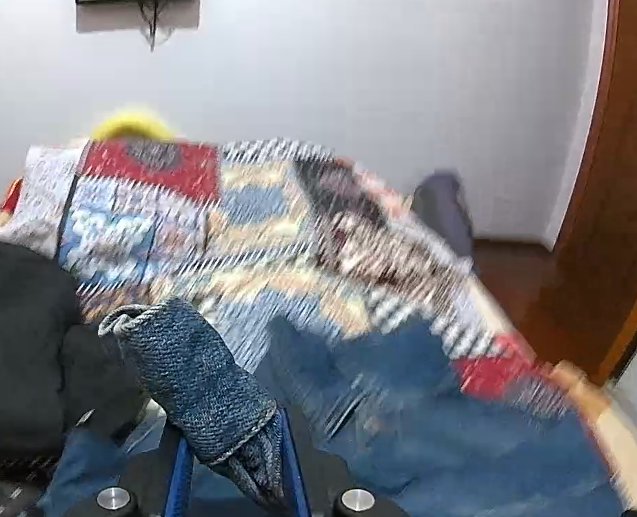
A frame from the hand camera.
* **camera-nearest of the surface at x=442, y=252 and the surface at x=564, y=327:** the surface at x=442, y=252
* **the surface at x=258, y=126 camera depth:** 1.48 meters
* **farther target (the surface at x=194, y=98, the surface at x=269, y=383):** the surface at x=194, y=98
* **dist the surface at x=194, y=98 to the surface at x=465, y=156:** 1.16 meters
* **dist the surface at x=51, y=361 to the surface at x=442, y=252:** 0.64 meters
